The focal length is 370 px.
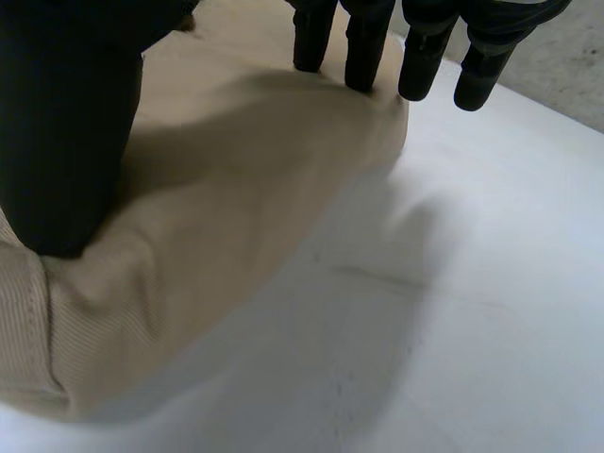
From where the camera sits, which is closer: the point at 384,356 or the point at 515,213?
the point at 384,356

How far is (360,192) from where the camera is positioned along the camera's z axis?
20.3 centimetres

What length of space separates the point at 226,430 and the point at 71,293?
54 mm

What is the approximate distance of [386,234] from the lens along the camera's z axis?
0.182 metres

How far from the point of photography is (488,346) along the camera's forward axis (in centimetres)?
14.5

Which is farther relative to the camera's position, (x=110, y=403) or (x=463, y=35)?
(x=463, y=35)

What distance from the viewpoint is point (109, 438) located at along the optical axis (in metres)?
0.091

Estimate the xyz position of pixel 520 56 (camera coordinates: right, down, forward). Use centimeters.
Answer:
(31.1, -23.5, 51.6)

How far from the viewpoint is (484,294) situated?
16.7 cm

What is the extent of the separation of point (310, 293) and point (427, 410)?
2.15 inches

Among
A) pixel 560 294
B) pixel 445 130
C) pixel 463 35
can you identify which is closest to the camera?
pixel 560 294

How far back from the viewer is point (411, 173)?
0.774 ft

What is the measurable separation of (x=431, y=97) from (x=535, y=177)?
136mm

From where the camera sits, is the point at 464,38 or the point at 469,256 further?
the point at 464,38

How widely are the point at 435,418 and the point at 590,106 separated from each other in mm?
547

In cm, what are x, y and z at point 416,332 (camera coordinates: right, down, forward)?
(4.5, 4.2, 14.1)

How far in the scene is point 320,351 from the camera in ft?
0.408

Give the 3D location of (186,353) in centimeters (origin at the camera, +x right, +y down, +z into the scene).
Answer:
(-3.4, 3.9, 11.2)

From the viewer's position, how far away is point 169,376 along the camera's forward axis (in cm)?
10.6

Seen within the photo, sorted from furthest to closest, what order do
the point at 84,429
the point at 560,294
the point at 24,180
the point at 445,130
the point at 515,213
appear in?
the point at 445,130 > the point at 515,213 > the point at 560,294 > the point at 84,429 > the point at 24,180

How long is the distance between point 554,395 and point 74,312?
0.159m

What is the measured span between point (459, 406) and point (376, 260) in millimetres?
64

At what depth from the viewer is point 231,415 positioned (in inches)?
4.00
